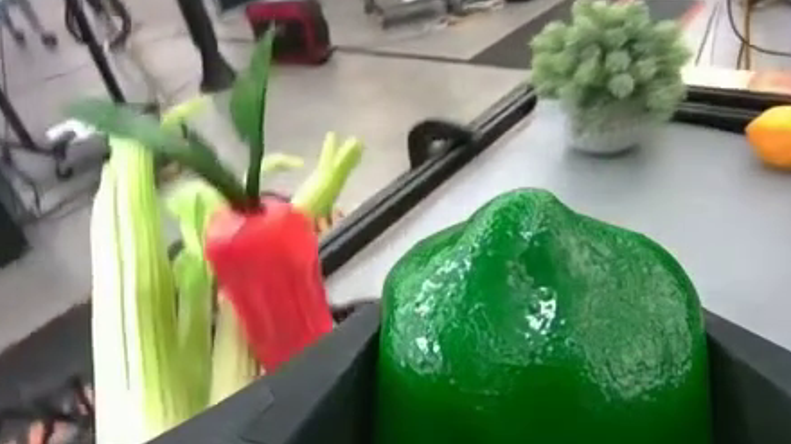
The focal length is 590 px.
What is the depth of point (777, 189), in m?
0.487
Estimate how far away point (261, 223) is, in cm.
21.5
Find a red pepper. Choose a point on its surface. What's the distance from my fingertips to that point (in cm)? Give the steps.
Where the fingertips would meet: at (535, 332), depth ≈ 11.0 cm
Red pepper: at (263, 257), depth ≈ 21.5 cm
Ahead = object depth - fingertip depth = 21.5 - 11.0 = 10.5 cm
Right of the fingertips ≈ -9.1 cm
Down from the fingertips ≈ -0.9 cm
Straight-line distance = √(ahead² + right² + down²) = √(10.5² + (-9.1)² + (-0.9)²) = 13.9 cm
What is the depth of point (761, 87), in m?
0.629
